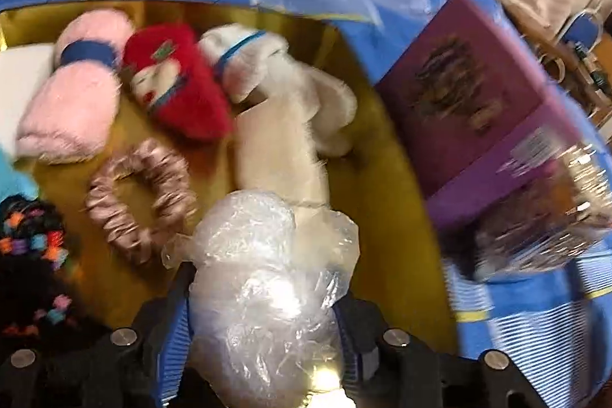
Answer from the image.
1. From the camera's view, compared with the pink plush at x=75, y=100, is the gold tray at x=386, y=179 right or left? Answer in JSON.
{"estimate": "right"}
2. Is the red plush at x=177, y=92 narrow enough to fit between fingers that open to 37 millimetres? Answer in JSON.
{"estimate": false}
3. Picture the camera frozen in place: which way must the red plush at x=177, y=92 move to reach the horizontal centre of the image? Answer in JSON.
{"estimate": "right"}
4. To get the red plush at x=177, y=92 onto the gold tray at x=386, y=179, is the required image direction down or up? Answer in JSON.
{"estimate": "down"}
5. Would a person carrying the purple box at x=465, y=106 over to the pink plush at x=75, y=100 have to move it toward the right or the left side of the photo? Answer in JSON.
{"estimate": "left"}
